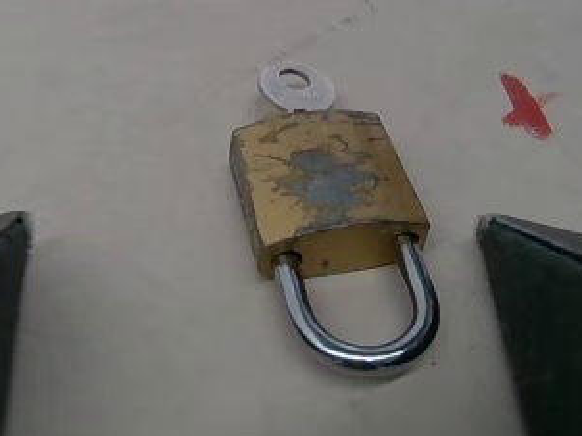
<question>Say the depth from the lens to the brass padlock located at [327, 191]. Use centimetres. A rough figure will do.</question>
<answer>10 cm</answer>
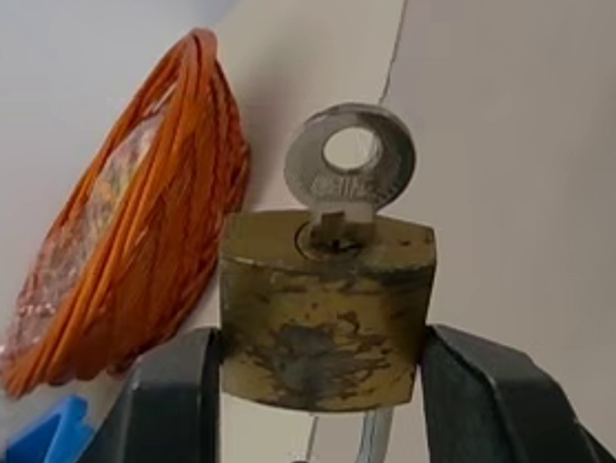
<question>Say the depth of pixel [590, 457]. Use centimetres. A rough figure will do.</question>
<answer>7 cm</answer>
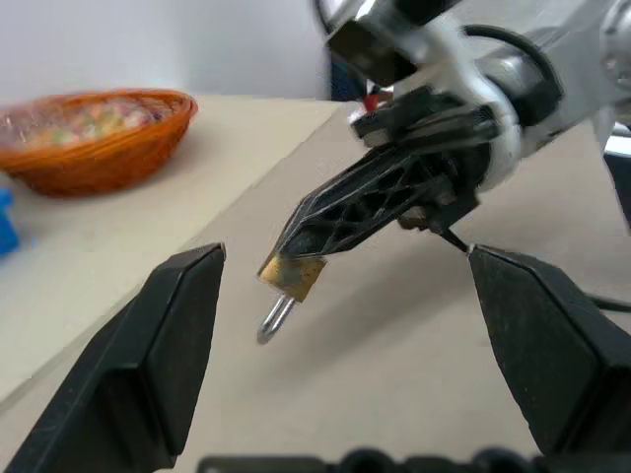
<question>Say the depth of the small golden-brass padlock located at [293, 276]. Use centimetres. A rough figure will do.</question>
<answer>17 cm</answer>
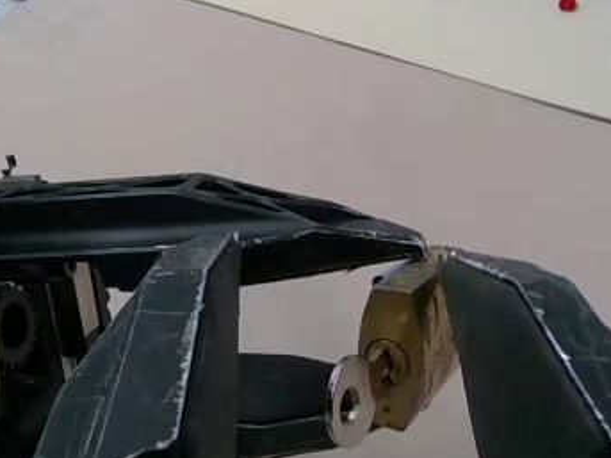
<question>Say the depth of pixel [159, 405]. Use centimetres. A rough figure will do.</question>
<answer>6 cm</answer>
